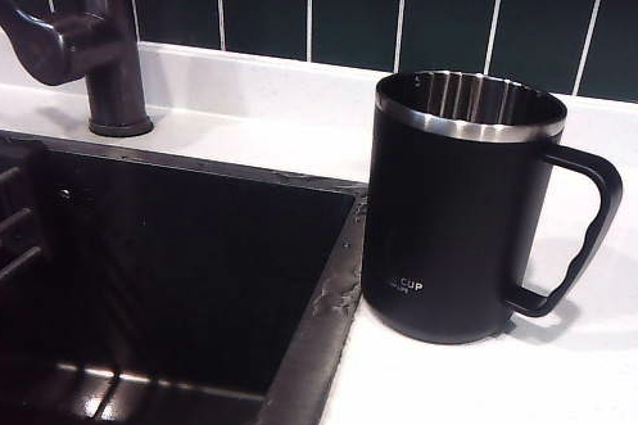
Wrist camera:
### will need to grip the dark mug, how wide is it
Report lengths in inches. Answer in JSON.
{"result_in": 4}

